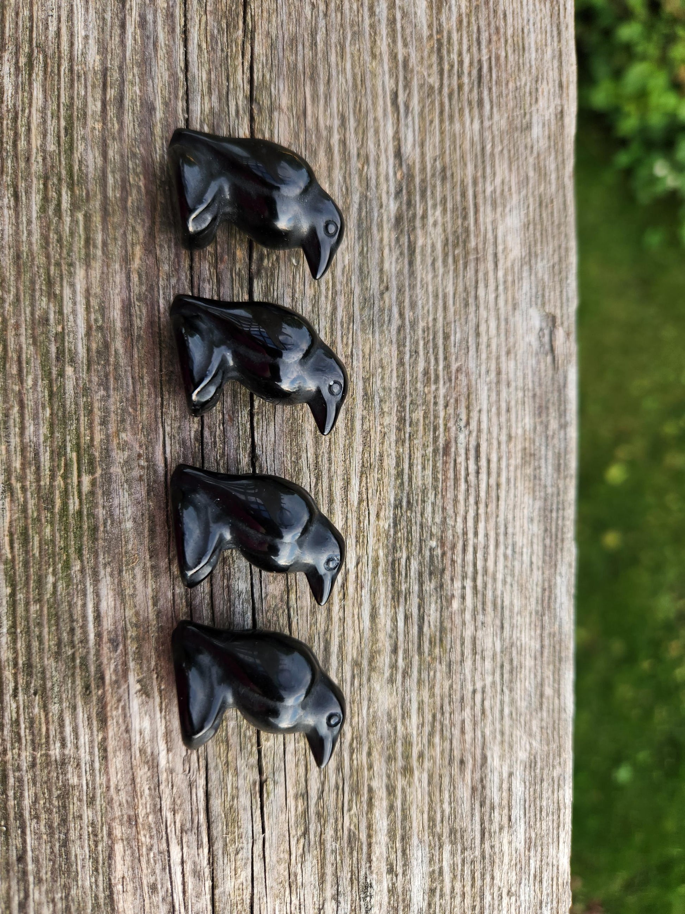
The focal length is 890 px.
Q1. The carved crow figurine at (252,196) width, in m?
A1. 0.024m

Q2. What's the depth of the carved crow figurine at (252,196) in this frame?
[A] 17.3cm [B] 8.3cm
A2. A

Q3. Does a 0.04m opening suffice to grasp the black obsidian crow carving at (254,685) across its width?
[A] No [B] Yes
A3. B

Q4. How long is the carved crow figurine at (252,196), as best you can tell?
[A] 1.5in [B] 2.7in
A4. A

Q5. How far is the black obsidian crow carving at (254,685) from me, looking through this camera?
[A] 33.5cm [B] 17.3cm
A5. B

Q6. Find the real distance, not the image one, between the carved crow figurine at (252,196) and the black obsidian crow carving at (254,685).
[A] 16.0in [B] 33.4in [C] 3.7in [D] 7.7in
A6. C

